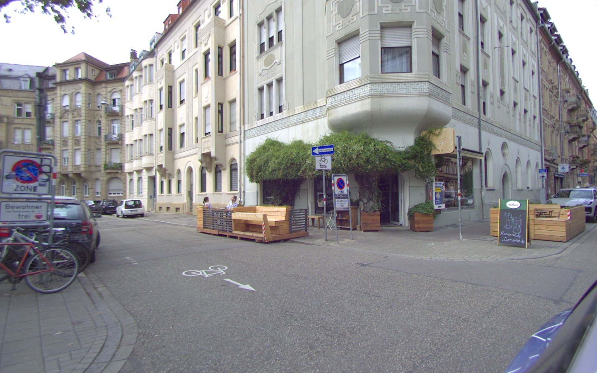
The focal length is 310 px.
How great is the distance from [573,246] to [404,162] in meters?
5.09

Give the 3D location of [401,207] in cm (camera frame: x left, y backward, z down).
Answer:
(-431, -1241, 95)

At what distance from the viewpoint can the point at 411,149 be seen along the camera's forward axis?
1135 cm

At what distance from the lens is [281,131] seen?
15814 mm

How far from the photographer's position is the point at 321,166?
33.1ft

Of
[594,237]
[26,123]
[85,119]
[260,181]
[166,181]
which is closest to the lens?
[594,237]

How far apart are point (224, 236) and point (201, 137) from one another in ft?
37.4

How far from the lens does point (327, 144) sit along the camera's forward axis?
393 inches

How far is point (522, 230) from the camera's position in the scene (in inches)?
322

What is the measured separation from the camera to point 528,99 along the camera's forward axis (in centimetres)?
2319

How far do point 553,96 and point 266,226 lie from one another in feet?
114

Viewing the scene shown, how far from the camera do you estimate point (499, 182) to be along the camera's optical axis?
17.9 metres

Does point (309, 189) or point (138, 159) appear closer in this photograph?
point (309, 189)

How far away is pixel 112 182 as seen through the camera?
1605 inches

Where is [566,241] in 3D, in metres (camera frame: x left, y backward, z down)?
(-7.81, -8.86, 1.60)

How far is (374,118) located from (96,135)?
4261cm

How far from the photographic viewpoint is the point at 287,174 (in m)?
13.3

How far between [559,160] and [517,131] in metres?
14.4

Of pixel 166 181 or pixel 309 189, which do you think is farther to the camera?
pixel 166 181

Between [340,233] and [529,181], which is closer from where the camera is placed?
[340,233]

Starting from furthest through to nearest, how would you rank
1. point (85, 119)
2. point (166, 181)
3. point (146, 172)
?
point (85, 119) > point (146, 172) > point (166, 181)

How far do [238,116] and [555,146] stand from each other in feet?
94.2

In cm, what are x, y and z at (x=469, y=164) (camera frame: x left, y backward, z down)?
(-884, -1562, -90)
